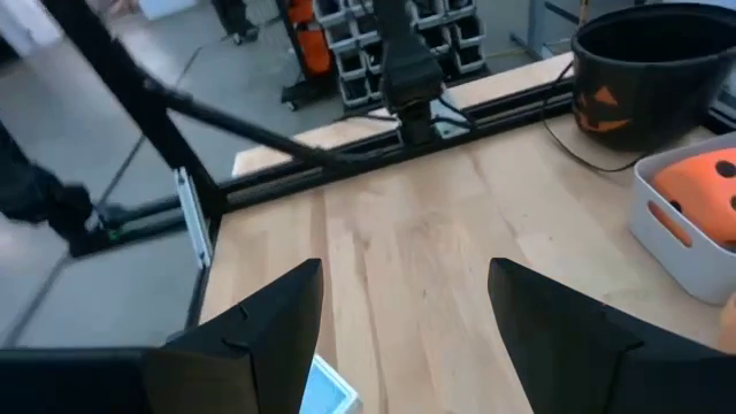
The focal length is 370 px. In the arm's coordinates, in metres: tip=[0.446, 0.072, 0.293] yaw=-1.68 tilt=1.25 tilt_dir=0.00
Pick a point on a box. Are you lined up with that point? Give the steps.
Box: at (702, 263)
Where the gripper would land, going straight down: below the picture
Offset right in the picture ~ 0.218 m
Offset up in the picture ~ 0.143 m
Picture right, in the arm's axes = (cos(yaw), sin(yaw)) = (cos(-1.68), sin(-1.68)) = (-0.109, -0.994)
Picture up, in the arm's axes = (-sin(yaw), cos(yaw)) = (0.994, -0.109)
Move = offset right * picture right + offset up * picture up = 0.218 * (-0.109, -0.994) + 0.143 * (0.994, -0.109) = (0.118, -0.232) m
New position = tip + move = (0.446, 0.072) + (0.118, -0.232) = (0.564, -0.160) m
Distance to move = sqrt(0.118**2 + (-0.232)**2) = 0.260 m
Lined up (within 0.02 m)? 0.260 >= 0.02, so no
